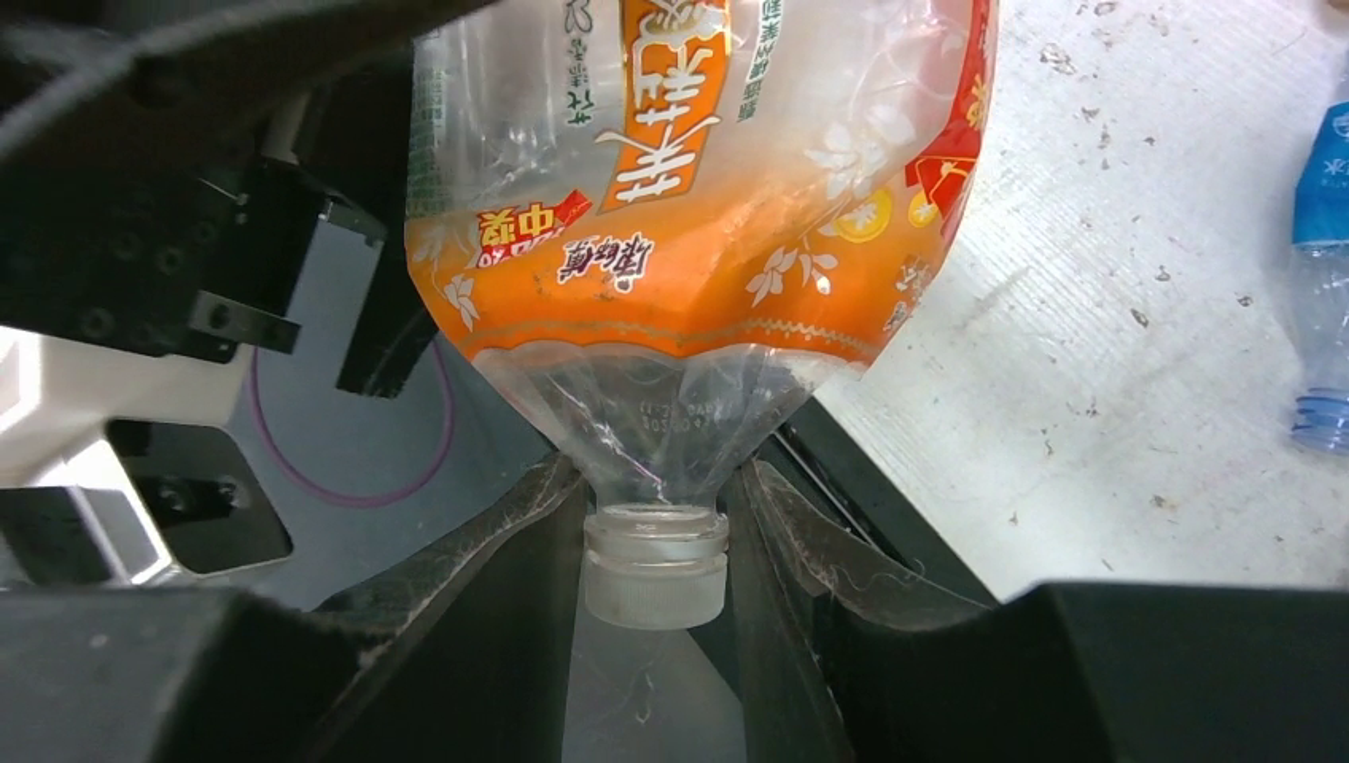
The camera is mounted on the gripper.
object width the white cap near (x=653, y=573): 26 millimetres.
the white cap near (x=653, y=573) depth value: 118 millimetres.
